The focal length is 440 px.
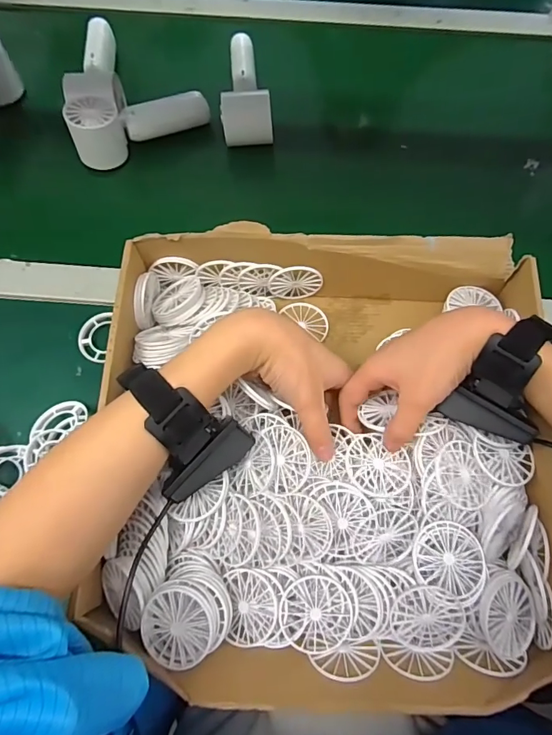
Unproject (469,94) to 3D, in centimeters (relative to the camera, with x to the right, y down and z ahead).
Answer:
(33.9, -47.6, 76.1)

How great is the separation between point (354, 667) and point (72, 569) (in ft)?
0.632

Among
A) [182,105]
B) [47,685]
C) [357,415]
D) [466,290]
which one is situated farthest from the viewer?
[182,105]

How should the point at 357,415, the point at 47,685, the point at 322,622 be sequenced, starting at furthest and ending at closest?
the point at 357,415
the point at 322,622
the point at 47,685

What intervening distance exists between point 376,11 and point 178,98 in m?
0.311

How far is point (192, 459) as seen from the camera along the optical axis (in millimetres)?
312

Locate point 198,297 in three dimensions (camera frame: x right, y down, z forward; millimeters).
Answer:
(-68, -62, 402)

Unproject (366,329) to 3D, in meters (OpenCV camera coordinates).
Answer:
(0.089, -0.037, 0.429)

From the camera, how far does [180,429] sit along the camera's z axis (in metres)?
0.284

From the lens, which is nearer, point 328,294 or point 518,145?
point 328,294

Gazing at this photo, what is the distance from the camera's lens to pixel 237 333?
0.294 metres

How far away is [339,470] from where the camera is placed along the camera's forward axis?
34.4cm

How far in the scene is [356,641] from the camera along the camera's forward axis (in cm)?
30.9

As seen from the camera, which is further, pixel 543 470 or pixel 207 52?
pixel 207 52

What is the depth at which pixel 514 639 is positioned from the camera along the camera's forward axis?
30.2 centimetres

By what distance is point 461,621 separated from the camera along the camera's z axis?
30.4cm

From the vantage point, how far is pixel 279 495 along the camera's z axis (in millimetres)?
325

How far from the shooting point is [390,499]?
33.7 centimetres

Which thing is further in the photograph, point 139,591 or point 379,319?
point 379,319

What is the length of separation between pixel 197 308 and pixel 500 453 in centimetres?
28.1

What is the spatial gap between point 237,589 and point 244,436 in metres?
0.111

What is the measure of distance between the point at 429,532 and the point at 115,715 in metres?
0.220

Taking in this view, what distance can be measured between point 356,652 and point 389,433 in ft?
0.504
